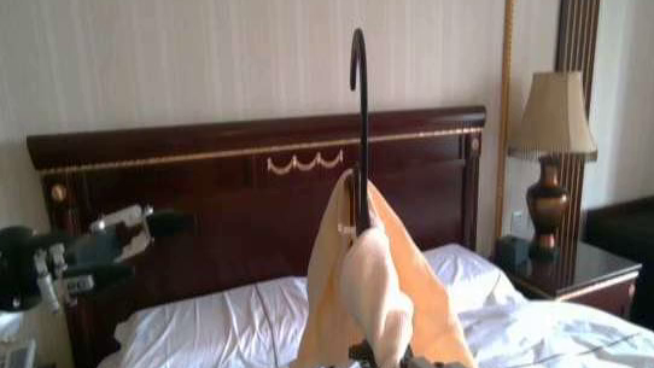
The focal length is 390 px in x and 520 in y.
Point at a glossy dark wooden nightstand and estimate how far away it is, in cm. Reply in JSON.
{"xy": [587, 274], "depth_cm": 192.8}
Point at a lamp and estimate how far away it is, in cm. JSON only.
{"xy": [553, 129], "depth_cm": 192.2}
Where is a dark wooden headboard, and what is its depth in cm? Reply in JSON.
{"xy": [220, 171], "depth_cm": 159.6}
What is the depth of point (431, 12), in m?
1.913
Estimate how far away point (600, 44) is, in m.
2.394
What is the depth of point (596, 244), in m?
2.486
